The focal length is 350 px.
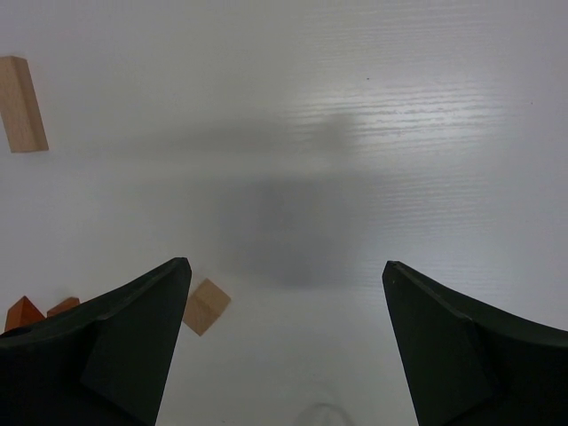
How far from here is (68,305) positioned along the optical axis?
327 millimetres

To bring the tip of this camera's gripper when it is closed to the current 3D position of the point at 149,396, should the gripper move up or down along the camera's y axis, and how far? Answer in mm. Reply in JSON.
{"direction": "down", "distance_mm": 34}

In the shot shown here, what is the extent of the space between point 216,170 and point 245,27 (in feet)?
0.363

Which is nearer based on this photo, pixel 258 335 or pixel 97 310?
pixel 97 310

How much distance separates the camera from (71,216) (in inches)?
12.39

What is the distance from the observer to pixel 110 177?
0.301 meters

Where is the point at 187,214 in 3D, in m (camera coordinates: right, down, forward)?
(-0.088, -0.003, 0.300)

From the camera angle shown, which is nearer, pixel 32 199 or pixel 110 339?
pixel 110 339

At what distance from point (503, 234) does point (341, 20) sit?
0.669 feet

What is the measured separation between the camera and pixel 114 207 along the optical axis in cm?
30.7

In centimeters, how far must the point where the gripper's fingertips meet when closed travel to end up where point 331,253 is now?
14.8

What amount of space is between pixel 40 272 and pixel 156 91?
0.212m

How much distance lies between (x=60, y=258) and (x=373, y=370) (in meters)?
0.309

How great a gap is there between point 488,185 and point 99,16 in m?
0.329

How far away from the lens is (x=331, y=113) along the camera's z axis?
266mm

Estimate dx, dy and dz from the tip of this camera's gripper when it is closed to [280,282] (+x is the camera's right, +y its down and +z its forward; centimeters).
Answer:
(-0.6, 3.5, 15.5)

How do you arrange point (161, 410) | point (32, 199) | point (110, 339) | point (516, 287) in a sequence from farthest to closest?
point (161, 410)
point (32, 199)
point (516, 287)
point (110, 339)

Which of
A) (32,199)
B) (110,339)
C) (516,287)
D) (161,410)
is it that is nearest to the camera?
(110,339)

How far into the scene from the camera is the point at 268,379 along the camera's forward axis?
1.081 ft

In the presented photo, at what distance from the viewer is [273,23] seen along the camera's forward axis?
256mm

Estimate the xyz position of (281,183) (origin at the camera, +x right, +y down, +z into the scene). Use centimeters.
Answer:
(-0.7, -2.8, 28.3)

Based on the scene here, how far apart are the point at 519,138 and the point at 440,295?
213mm

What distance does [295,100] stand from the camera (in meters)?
0.267

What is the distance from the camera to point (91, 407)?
0.076 meters

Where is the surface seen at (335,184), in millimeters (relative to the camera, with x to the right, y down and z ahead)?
(35, -26, 278)

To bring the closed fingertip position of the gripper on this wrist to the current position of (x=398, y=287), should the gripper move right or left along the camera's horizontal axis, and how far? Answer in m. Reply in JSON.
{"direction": "right", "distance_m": 0.042}

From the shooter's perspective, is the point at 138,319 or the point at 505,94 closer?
the point at 138,319
